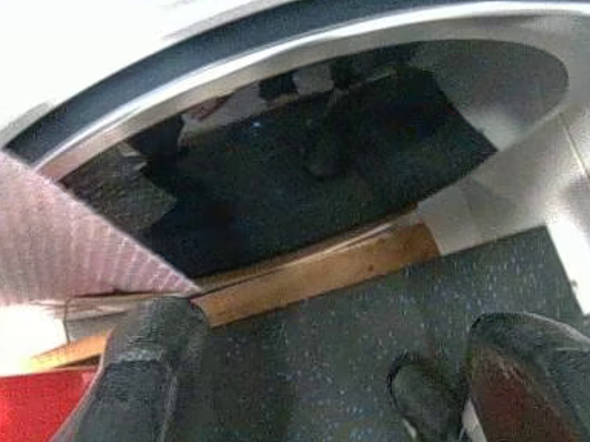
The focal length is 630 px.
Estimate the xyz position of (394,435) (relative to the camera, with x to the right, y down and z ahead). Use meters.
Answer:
(0.116, 0.253, 0.716)

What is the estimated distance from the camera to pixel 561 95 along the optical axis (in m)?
0.43

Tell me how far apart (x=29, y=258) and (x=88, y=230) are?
53 mm

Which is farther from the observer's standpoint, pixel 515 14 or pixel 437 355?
pixel 437 355

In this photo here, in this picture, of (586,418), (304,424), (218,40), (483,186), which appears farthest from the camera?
(483,186)

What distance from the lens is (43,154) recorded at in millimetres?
272

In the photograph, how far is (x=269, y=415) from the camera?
71.0cm

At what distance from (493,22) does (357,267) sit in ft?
1.67

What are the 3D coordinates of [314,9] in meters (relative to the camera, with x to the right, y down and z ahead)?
(0.008, -0.086, 0.261)

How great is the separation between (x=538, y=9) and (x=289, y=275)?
0.52 m

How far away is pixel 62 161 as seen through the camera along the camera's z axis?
0.28 metres

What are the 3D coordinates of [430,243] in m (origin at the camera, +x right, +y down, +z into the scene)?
(0.174, 0.030, 0.804)

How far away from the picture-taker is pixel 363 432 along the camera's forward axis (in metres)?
0.71

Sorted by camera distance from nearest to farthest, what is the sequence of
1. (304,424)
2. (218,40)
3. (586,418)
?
(586,418)
(218,40)
(304,424)

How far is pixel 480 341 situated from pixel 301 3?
0.20 meters

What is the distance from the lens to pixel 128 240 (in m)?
0.32

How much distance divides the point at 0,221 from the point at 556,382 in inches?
10.89

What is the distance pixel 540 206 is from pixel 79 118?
0.66 m

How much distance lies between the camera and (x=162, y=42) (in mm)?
247

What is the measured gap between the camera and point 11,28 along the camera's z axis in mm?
200

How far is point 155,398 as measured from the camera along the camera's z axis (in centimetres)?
6.7

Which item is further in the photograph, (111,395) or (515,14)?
(515,14)

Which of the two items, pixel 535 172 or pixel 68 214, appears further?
pixel 535 172
